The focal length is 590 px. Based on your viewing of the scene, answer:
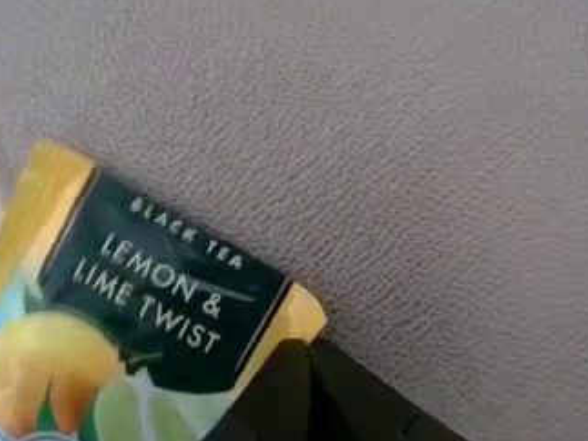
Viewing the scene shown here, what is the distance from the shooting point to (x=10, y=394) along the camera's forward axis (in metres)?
0.097

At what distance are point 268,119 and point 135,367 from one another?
4.9cm

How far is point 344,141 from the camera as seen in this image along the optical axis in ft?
0.345

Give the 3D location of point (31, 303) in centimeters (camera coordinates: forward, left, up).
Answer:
(9.8, 4.5, -1.4)

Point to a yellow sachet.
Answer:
(104, 345)

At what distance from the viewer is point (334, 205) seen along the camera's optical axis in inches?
4.15

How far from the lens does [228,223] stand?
0.352ft

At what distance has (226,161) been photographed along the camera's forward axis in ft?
0.352

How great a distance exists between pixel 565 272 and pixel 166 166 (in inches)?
2.83

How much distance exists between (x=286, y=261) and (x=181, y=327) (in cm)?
2.2

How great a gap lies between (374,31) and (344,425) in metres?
0.066

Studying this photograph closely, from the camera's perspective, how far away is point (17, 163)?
11.1cm

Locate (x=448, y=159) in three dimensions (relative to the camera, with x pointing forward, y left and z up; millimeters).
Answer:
(103, -26, 10)

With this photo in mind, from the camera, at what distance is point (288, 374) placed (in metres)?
0.086

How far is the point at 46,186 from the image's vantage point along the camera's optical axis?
0.333 feet
